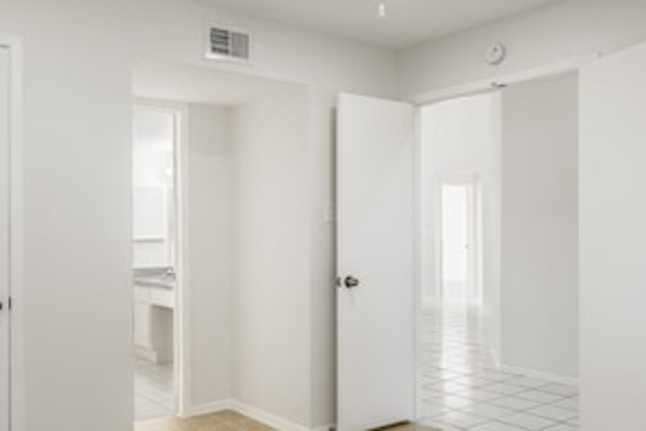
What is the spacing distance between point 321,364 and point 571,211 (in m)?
2.81

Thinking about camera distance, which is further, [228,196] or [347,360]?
[228,196]

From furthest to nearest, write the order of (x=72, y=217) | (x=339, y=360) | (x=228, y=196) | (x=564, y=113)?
(x=564, y=113)
(x=228, y=196)
(x=339, y=360)
(x=72, y=217)

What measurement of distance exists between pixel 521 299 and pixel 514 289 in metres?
0.12

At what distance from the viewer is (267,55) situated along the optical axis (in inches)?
155

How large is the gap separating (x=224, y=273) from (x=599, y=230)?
8.76 feet

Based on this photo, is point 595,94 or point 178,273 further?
point 178,273

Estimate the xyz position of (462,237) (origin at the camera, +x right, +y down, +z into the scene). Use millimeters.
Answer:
(2684, 434, 12183)

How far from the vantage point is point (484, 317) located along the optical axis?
9.05 metres

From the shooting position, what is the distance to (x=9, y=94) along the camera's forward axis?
9.74 ft

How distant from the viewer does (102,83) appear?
3.25m

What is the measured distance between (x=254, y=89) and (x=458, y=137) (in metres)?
6.52

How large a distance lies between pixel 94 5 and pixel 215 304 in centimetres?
233

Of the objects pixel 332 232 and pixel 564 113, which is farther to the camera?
pixel 564 113

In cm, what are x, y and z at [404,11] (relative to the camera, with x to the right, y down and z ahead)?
(49, -122, 385)

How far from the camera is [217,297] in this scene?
4.75 m

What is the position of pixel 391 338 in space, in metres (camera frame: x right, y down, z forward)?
(0.47, 0.85, 4.31)

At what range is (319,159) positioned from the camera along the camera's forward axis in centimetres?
415

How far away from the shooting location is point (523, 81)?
3894 millimetres

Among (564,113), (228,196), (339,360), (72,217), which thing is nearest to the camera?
(72,217)

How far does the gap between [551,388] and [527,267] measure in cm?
112

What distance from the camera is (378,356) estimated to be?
4.23 meters

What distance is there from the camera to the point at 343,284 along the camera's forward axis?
160 inches
